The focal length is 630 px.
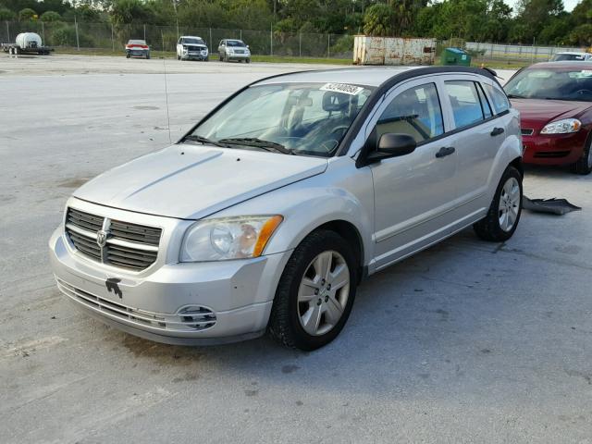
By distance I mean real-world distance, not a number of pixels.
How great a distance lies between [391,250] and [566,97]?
6781mm

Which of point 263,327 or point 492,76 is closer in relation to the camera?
point 263,327

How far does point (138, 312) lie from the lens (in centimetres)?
344

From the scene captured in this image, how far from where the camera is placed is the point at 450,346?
3.92 m

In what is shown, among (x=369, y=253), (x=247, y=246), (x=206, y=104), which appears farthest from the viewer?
(x=206, y=104)

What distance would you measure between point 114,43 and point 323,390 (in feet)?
202

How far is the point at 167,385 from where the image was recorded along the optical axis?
3.47m

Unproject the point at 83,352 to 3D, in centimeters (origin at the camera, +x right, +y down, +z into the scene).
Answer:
(-129, 79, 380)

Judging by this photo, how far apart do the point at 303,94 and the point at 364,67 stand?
98cm

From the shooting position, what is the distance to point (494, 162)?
5664mm

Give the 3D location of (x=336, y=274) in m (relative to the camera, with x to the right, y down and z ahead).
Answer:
(0.25, 0.33, 3.91)

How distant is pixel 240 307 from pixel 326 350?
770mm

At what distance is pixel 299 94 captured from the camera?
480 centimetres

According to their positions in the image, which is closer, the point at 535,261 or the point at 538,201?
the point at 535,261

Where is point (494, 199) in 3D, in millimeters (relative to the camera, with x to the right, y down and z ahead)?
(1852, -212, 5836)

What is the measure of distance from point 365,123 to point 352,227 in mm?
753

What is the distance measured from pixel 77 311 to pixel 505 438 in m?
2.90

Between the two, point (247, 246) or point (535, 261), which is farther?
point (535, 261)

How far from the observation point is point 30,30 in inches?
2271

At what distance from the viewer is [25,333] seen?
4.04m

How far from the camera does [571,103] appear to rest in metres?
9.55

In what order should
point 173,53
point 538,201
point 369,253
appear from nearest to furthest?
point 369,253, point 538,201, point 173,53

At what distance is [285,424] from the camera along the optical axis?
3.12 m
